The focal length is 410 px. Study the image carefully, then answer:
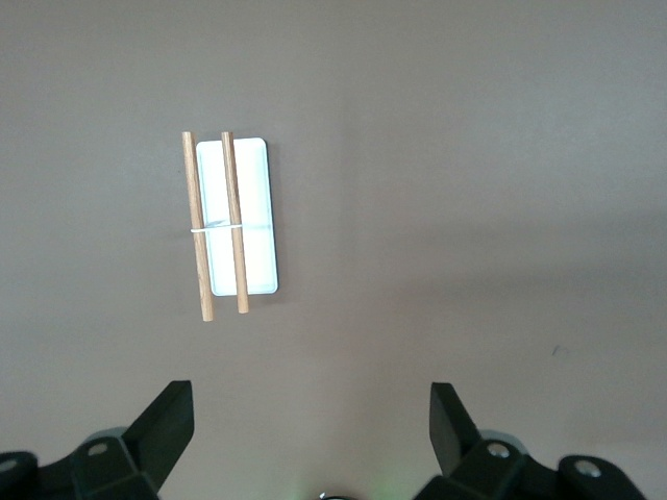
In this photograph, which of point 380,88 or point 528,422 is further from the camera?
point 528,422

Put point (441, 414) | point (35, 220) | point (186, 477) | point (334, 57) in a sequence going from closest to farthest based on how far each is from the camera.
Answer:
point (441, 414) < point (334, 57) < point (35, 220) < point (186, 477)

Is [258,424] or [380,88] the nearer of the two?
[380,88]

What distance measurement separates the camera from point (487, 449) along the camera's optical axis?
106mm

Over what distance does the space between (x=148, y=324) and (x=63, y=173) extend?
0.902 feet

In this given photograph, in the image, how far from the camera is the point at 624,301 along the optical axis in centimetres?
64.4

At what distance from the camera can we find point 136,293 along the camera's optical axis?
0.660m

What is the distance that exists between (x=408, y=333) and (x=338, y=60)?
43.8 cm

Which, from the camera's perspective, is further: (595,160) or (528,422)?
(528,422)

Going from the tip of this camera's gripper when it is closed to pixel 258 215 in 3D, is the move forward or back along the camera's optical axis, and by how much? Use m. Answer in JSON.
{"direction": "forward", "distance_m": 0.466}

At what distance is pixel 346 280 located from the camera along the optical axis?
0.649 m

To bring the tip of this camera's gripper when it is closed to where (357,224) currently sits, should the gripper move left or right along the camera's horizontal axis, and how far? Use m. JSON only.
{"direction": "right", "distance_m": 0.044}

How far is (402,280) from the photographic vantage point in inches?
25.46

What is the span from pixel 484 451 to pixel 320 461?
671 millimetres

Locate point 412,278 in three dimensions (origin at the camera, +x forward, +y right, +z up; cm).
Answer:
(64.6, 12.0, -3.9)

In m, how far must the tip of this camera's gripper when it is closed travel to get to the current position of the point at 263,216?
0.493

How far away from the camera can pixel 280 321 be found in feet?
2.171

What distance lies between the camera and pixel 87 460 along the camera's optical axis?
101 mm

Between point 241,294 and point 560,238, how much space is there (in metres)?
0.495

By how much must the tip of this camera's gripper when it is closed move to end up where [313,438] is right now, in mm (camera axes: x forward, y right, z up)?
(527, -30, -253)

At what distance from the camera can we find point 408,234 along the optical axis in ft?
2.085

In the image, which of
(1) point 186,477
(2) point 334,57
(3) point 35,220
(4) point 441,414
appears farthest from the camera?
(1) point 186,477

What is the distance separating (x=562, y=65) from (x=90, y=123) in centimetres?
72.1

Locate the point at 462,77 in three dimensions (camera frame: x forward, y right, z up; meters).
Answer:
(0.599, 0.187, 0.264)

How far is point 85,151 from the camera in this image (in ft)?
2.059

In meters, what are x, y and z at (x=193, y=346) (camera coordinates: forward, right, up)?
(0.671, -0.239, -0.153)

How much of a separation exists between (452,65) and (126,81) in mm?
493
